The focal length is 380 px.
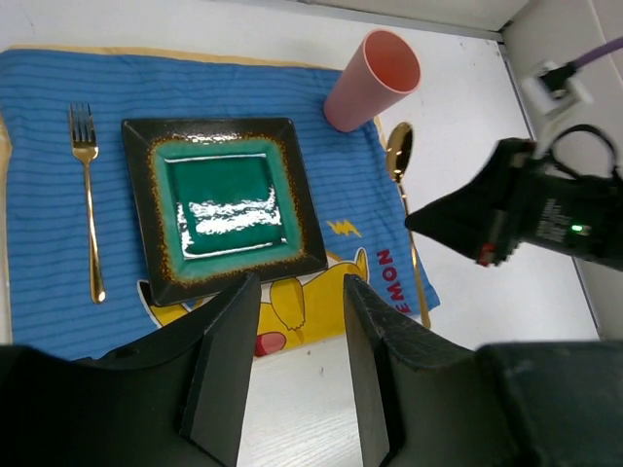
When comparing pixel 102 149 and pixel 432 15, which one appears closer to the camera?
pixel 102 149

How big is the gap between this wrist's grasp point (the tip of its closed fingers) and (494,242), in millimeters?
209

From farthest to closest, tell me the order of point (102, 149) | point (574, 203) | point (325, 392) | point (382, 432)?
point (325, 392) > point (102, 149) > point (574, 203) > point (382, 432)

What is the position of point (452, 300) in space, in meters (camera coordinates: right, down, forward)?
(0.207, 0.092, 0.571)

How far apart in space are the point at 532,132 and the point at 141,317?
790mm

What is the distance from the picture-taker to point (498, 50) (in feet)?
2.58

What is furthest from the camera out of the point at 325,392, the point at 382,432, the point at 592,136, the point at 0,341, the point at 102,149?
the point at 592,136

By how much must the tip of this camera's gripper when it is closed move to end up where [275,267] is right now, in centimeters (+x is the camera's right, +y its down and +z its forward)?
(-4.0, 1.7, 30.3)

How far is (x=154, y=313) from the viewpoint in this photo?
1.304ft

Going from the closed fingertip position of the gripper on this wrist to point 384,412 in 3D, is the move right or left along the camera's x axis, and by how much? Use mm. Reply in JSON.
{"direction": "right", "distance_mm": 18}

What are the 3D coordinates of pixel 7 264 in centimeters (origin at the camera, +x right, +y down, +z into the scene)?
(-28.7, 2.4, 35.3)

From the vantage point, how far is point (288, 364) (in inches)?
17.60

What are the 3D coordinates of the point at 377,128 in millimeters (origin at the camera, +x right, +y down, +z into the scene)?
(95, -167, 578)

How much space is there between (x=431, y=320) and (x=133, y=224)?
410mm

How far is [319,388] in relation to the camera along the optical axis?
0.46 metres

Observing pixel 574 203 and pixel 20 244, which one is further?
pixel 20 244

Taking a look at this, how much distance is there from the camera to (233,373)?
0.10 m

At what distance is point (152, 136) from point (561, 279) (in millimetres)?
717

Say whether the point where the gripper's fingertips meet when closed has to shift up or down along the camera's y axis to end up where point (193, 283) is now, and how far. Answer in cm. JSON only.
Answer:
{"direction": "down", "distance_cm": 3.2}

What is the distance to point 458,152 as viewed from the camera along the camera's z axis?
0.66m

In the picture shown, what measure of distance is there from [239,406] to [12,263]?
355 millimetres

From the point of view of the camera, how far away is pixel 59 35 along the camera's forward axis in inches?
16.66

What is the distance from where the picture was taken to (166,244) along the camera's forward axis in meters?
0.41

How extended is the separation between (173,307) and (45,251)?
0.13m

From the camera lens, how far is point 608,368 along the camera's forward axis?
0.03 meters

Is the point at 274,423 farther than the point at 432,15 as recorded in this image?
No

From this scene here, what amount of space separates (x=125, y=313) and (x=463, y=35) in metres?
0.78
